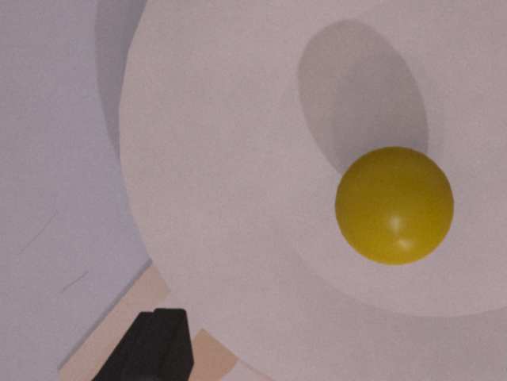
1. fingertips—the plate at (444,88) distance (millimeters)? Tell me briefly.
The fingertips are 95 mm from the plate at (444,88).
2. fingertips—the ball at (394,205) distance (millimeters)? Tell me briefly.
The fingertips are 49 mm from the ball at (394,205).
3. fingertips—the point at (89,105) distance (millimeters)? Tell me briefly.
The fingertips are 136 mm from the point at (89,105).
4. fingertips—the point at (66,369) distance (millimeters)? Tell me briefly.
The fingertips are 199 mm from the point at (66,369).
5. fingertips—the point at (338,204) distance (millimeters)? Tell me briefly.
The fingertips are 57 mm from the point at (338,204).
